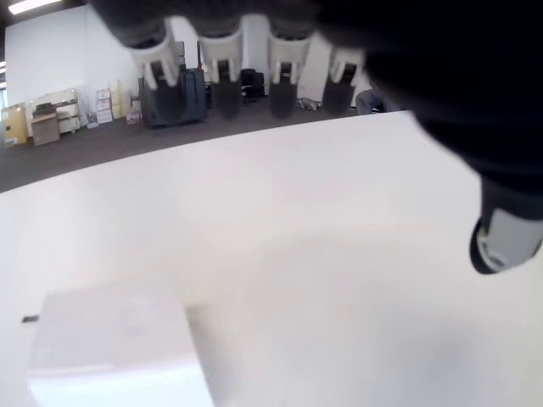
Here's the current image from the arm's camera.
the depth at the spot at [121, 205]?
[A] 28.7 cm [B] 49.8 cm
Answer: [A] 28.7 cm
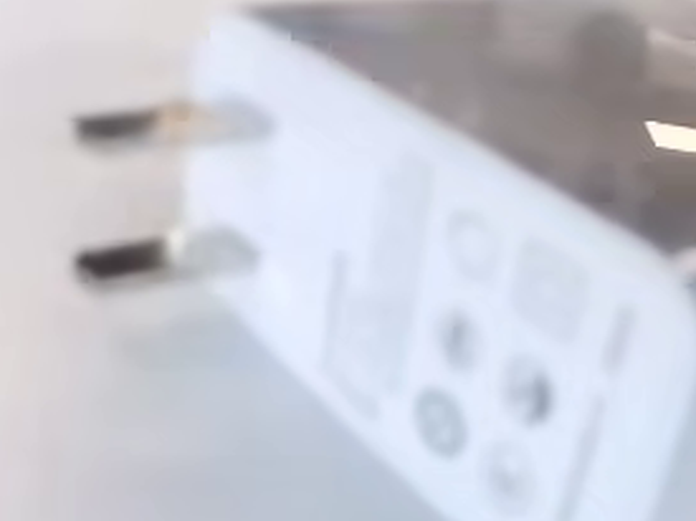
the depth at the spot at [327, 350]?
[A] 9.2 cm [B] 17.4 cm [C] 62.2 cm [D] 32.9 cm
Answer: [A] 9.2 cm
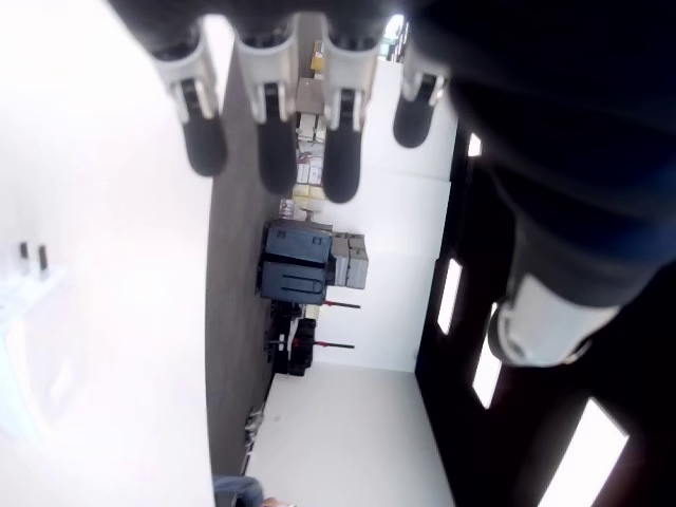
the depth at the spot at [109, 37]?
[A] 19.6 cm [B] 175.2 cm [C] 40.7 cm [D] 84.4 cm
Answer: [A] 19.6 cm
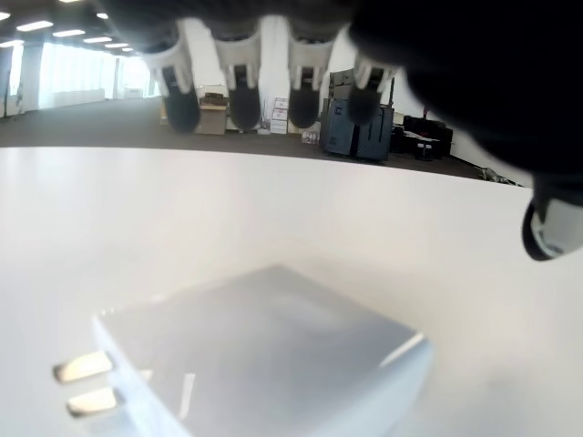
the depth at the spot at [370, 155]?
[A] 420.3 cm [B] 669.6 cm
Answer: [A] 420.3 cm
